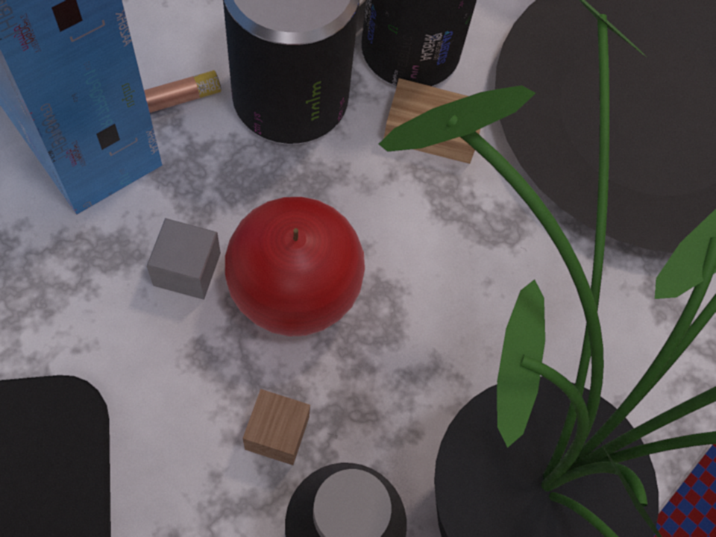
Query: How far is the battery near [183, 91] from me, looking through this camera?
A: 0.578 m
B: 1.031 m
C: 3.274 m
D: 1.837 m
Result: A
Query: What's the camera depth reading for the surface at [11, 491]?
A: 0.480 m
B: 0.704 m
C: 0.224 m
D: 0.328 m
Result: A
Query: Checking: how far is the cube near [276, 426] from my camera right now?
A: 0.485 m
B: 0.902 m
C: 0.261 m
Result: A
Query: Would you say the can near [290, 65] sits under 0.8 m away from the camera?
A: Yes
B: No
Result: A
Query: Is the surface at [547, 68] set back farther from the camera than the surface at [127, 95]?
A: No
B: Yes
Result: B
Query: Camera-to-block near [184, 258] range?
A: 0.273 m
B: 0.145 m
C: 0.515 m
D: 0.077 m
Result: C
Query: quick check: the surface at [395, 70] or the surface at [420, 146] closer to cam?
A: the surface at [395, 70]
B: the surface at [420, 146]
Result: B
